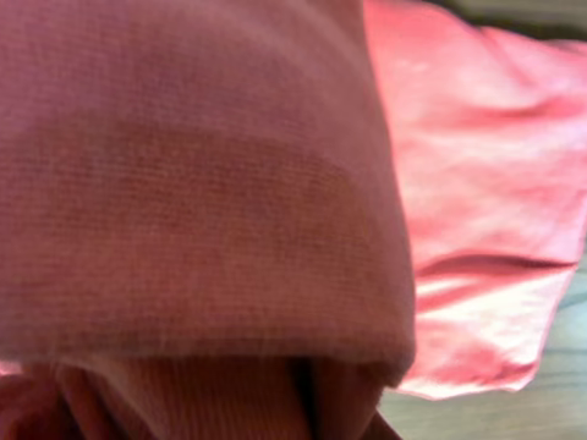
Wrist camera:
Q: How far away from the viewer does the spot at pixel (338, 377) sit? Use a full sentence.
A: The camera sees the spot at pixel (338, 377) at a depth of 7.2 centimeters.
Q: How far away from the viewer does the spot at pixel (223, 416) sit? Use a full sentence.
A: The camera sees the spot at pixel (223, 416) at a depth of 6.0 centimeters.
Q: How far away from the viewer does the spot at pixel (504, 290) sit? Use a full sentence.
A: The camera sees the spot at pixel (504, 290) at a depth of 21.5 centimeters.
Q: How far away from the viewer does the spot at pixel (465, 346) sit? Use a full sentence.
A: The camera sees the spot at pixel (465, 346) at a depth of 22.5 centimeters.
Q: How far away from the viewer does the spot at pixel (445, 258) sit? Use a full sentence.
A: The camera sees the spot at pixel (445, 258) at a depth of 21.6 centimeters.
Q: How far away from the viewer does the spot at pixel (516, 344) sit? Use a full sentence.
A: The camera sees the spot at pixel (516, 344) at a depth of 22.5 centimeters.
